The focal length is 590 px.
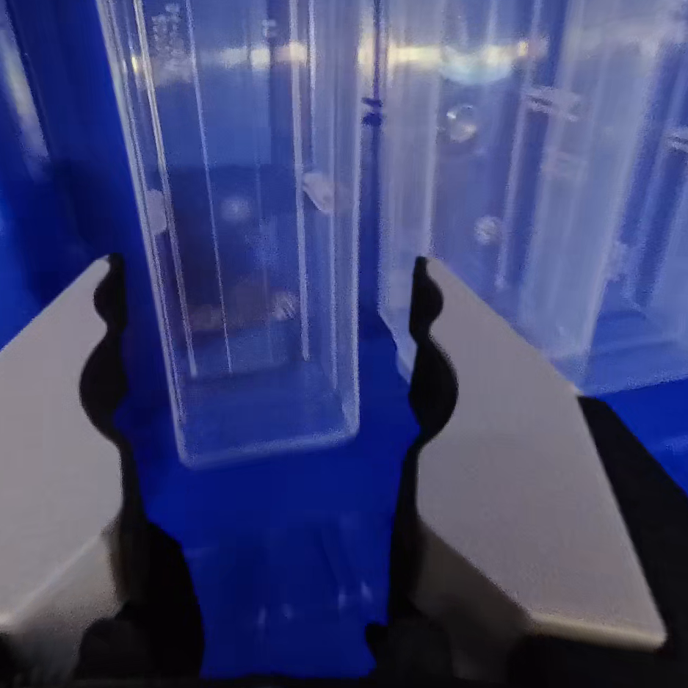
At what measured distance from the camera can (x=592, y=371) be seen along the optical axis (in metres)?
0.213

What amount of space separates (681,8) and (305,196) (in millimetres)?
128

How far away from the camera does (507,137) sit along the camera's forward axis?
19.6 centimetres

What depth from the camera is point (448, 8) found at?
169 mm

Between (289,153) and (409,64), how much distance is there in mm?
43

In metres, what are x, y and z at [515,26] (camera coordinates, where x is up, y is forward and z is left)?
(0.094, 0.178, -0.049)

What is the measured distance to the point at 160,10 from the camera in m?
0.146

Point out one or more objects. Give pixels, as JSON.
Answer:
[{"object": "clear plastic rectangular drawer", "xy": [233, 171]}]

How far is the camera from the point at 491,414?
0.298ft

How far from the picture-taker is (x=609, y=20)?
165 mm

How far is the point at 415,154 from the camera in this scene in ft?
0.622

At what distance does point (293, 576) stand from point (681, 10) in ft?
0.683

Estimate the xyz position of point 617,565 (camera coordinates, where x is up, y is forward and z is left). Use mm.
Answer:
(-25, 72, -30)

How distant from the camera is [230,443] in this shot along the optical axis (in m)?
0.185
